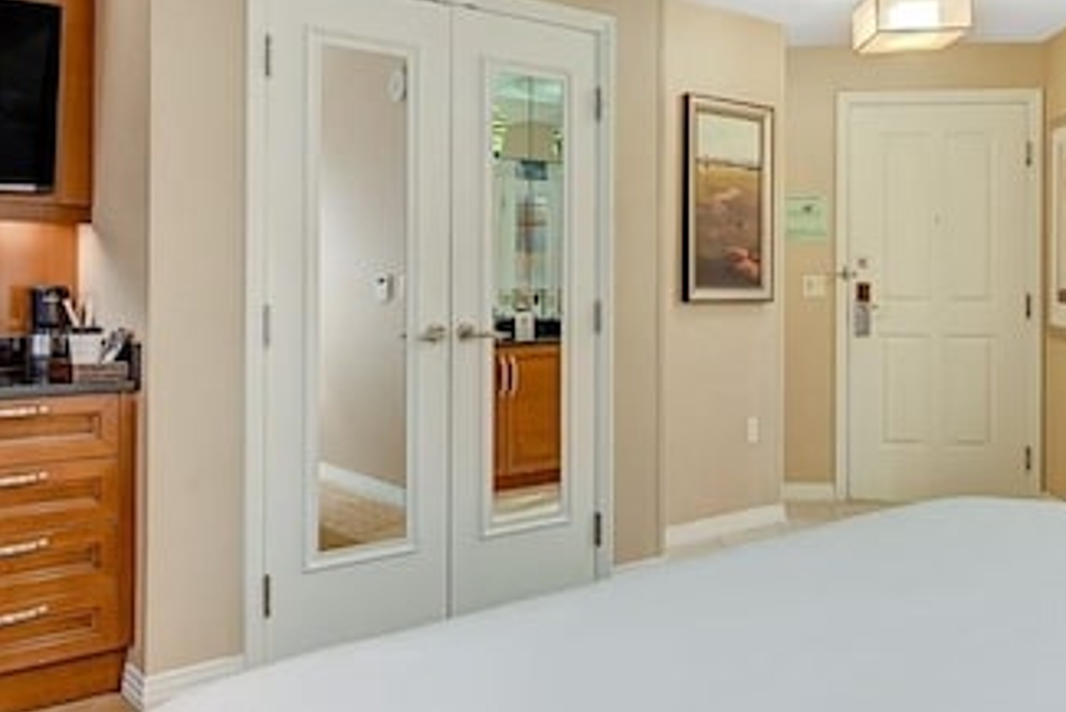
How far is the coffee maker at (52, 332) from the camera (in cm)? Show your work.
Edges: (51, 285), (47, 380)
Physical size ~ 30.5 cm
Size in pixels = sqrt((51 - 47)**2 + (380 - 285)**2) = 95 px
Focal length ~ 1000 px
Distance = focal length * physical size / size in pixels = 1000 * 30.5 / 95 = 321.1 cm
